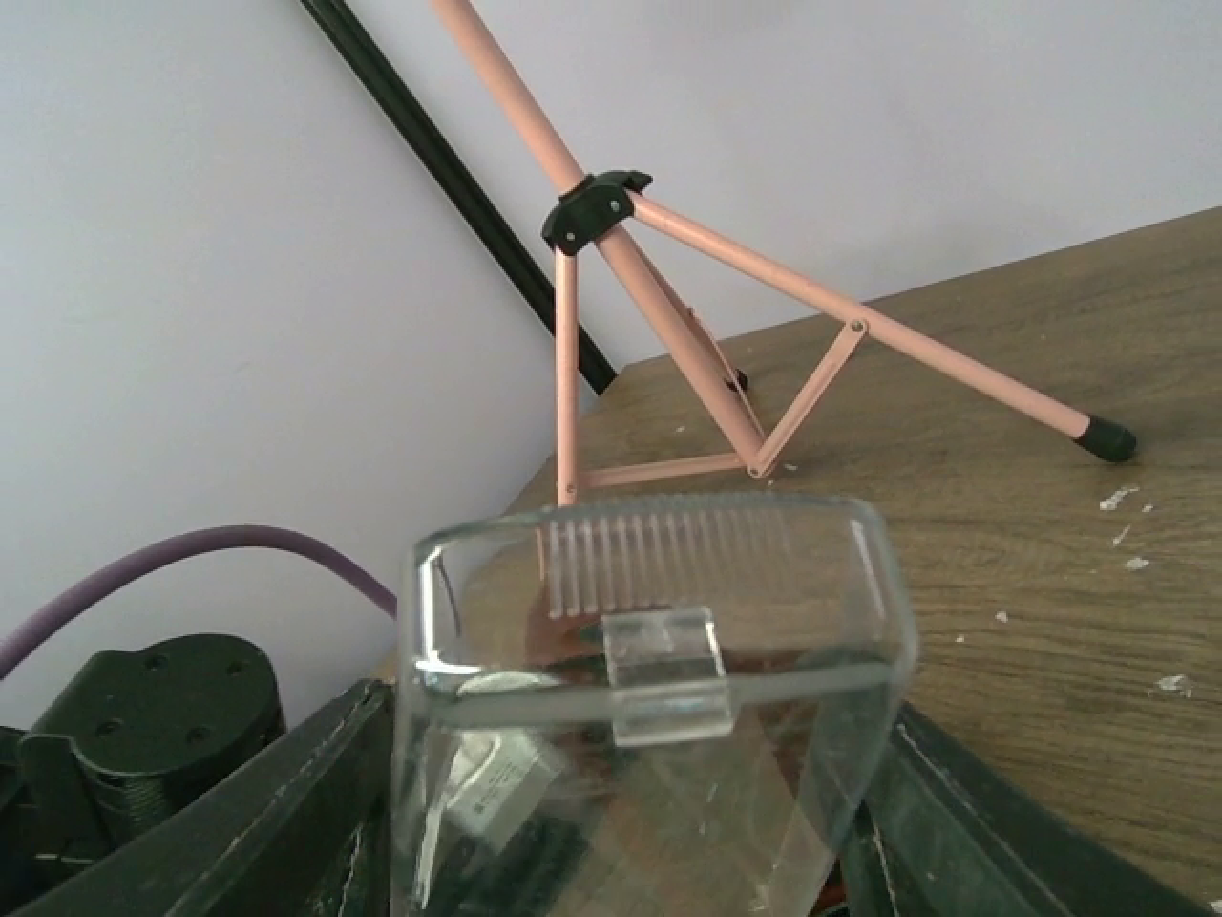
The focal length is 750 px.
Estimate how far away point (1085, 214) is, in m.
0.564
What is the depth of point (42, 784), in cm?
22.0
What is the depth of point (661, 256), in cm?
83.6
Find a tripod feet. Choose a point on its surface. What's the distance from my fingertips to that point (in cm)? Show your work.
Where the fingertips would meet: at (619, 727), depth ≈ 9.5 cm
Tripod feet: at (1104, 438), depth ≈ 39.0 cm
Forward = object depth - fingertip depth = 39.0 - 9.5 = 29.5 cm
Right of the fingertips ≈ 26.2 cm
Down from the fingertips ≈ -4.5 cm
Distance = √(forward² + right² + down²) = √(29.5² + 26.2² + (-4.5)²) = 39.7 cm
